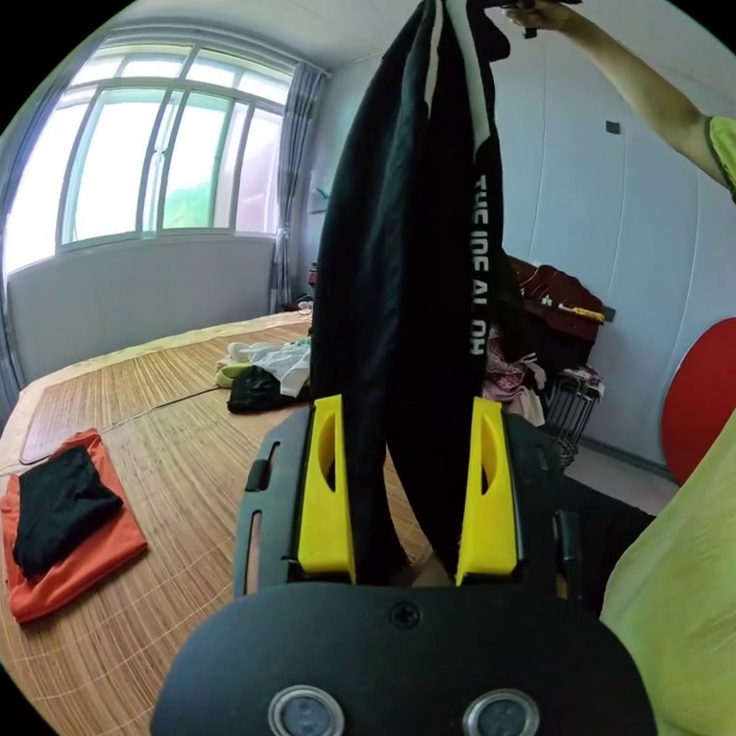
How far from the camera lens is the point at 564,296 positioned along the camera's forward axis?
136.5 centimetres

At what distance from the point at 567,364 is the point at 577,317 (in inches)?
13.97

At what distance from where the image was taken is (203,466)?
1.505 feet

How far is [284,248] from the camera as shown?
258.9 centimetres

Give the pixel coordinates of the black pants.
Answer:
[402,223]

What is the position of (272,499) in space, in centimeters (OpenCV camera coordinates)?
(-3.0, 3.9, 7.4)

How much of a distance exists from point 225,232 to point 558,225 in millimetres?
2588

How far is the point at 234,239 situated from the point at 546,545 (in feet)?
9.17

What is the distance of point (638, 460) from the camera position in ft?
3.89

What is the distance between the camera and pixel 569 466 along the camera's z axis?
126.7cm

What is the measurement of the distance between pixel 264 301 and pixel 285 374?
2169mm

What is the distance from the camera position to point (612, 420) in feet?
4.30

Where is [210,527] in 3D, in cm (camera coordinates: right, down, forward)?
(-25.0, 23.0, 33.2)

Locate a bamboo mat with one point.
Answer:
(161, 472)

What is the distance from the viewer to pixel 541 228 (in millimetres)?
1382

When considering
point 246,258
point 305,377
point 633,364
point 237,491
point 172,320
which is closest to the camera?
point 237,491

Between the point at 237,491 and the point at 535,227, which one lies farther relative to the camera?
the point at 535,227

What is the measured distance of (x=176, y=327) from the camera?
1951 mm

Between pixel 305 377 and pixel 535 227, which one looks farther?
pixel 535 227
